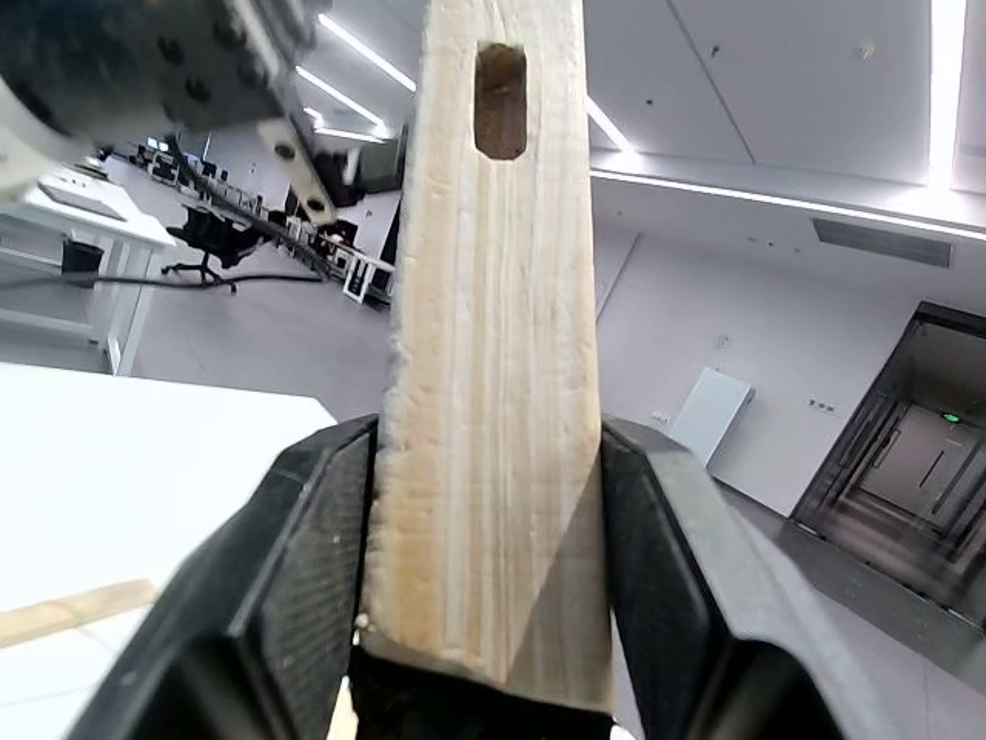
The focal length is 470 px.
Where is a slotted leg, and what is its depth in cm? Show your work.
Position in the image: (493, 295)
Edge pixels: (395, 358), (596, 358)
Apparent span = 596 − 395 = 201 px
Physical span ≈ 3.9 cm
Distance from the camera = focal length × physical span ÷ apparent span = 470 × 3.9 ÷ 201 = 9.1 cm
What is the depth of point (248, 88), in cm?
14.5
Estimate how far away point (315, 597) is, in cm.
6.3
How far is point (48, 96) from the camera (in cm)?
14.0
